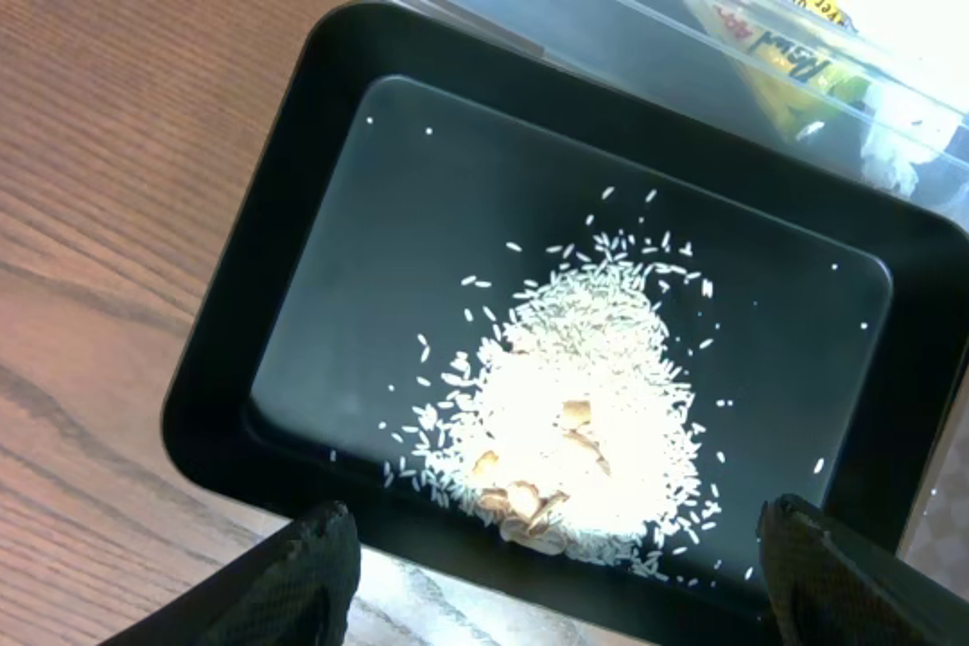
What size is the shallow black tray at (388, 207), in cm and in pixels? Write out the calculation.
True span ≈ 27.1 cm
Edges: (238, 223), (917, 482)
Span in pixels = √((917 − 238)² + (482 − 223)²) = 727 px
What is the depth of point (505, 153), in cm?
24.8
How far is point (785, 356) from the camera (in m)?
0.254
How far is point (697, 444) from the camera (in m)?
0.250
